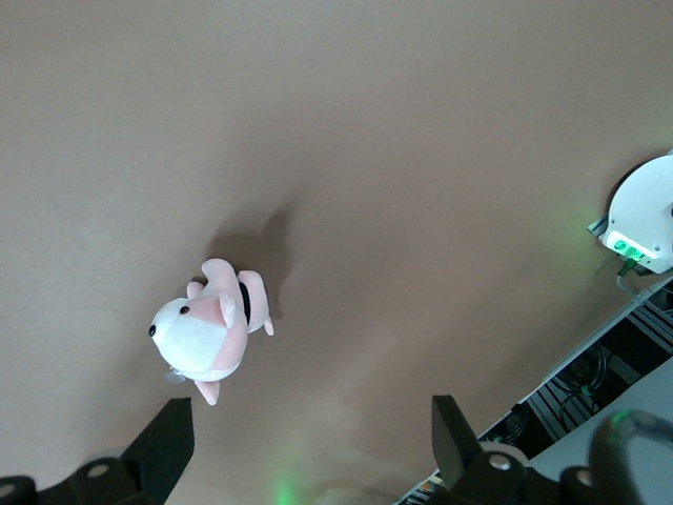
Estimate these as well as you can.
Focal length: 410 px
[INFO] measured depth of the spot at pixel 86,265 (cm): 56
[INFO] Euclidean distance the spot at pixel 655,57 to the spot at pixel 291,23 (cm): 48
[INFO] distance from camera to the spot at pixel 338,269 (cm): 62
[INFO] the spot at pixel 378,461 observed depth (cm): 85
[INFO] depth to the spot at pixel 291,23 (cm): 46
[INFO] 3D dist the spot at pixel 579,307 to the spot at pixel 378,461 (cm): 51
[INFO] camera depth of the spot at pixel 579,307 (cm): 73
